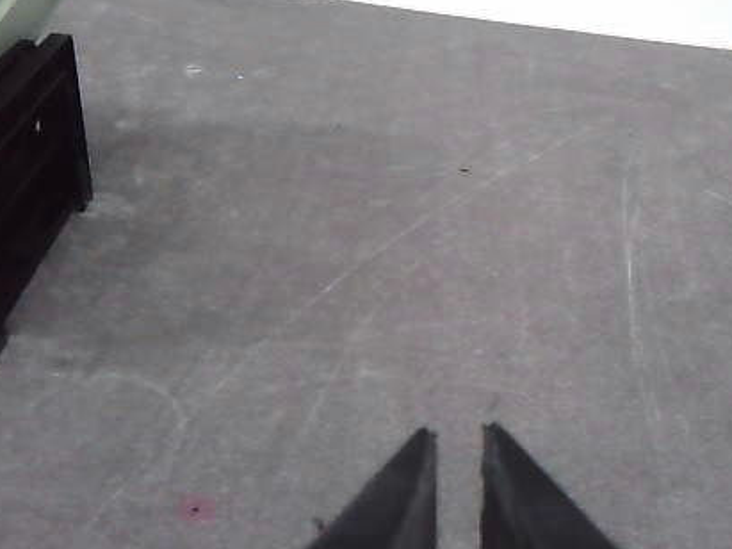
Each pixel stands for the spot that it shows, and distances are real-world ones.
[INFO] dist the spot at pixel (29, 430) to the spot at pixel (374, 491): 20.5 cm
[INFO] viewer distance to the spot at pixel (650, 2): 66.8 cm
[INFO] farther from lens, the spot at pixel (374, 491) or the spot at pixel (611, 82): the spot at pixel (611, 82)
